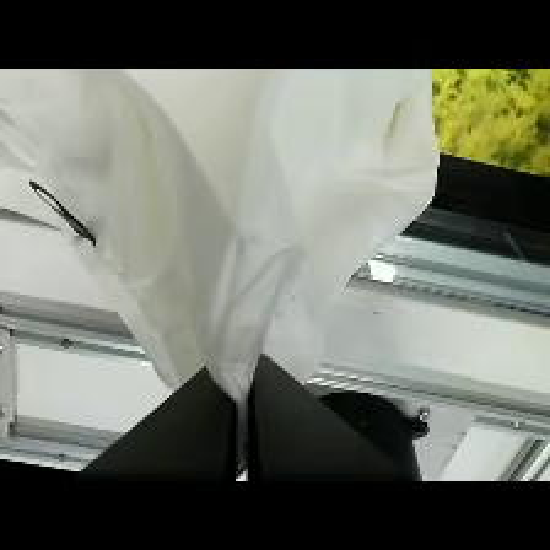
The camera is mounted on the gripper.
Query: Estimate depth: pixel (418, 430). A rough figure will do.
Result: 18 inches
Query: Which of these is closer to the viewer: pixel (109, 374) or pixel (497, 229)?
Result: pixel (497, 229)
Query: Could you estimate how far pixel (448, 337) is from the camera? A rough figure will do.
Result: 17 inches
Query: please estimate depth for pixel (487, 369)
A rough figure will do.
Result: 17 inches
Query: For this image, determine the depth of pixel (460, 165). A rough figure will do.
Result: 14 inches
